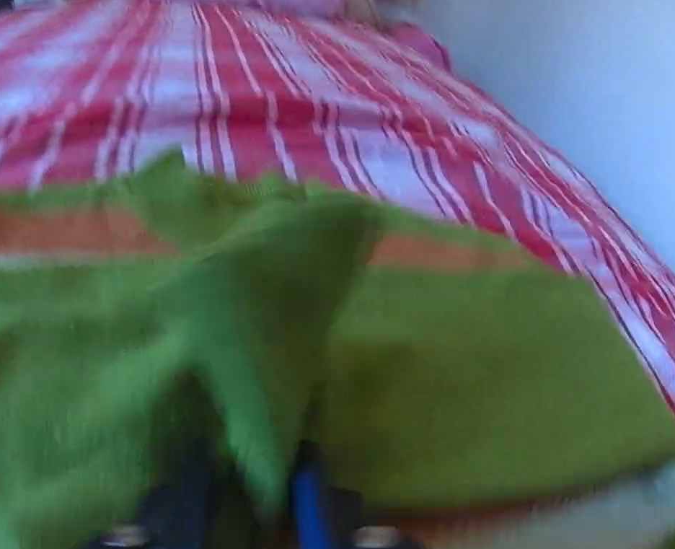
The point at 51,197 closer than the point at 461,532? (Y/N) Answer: N
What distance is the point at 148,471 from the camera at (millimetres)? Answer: about 100 millimetres
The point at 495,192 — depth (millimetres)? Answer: about 365 millimetres
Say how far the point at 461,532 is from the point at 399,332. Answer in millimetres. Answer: about 82 millimetres
